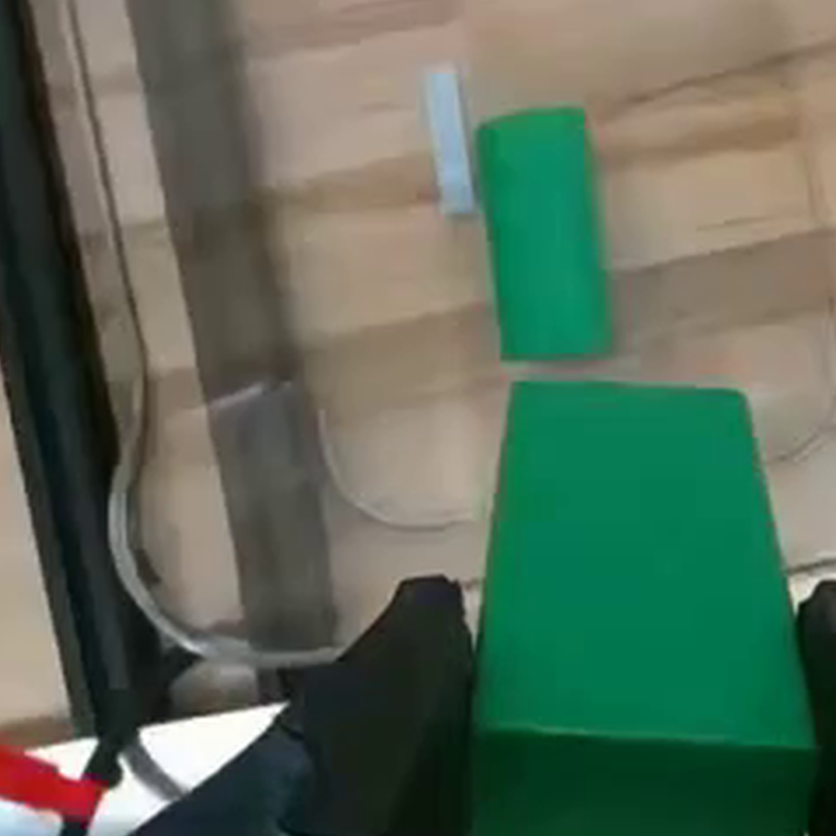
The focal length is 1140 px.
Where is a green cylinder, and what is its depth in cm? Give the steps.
Location: (533, 145)
Endpoints: (529, 114), (561, 356)
Size in the image = sqrt((561 - 529)^2 + (356 - 114)^2) = 244 px
True size ≈ 5.9 cm
Distance from the camera = focal length * true size / size in the image = 1140 * 5.9 / 244 = 27.6 cm
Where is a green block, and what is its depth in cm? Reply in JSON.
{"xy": [641, 697], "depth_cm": 9.4}
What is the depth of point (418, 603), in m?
0.100
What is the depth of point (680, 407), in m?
0.133
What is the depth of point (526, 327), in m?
0.280
